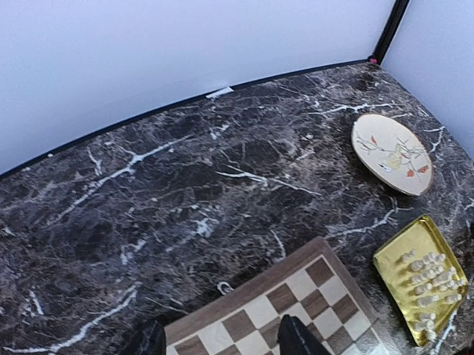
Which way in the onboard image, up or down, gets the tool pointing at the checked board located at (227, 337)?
Down

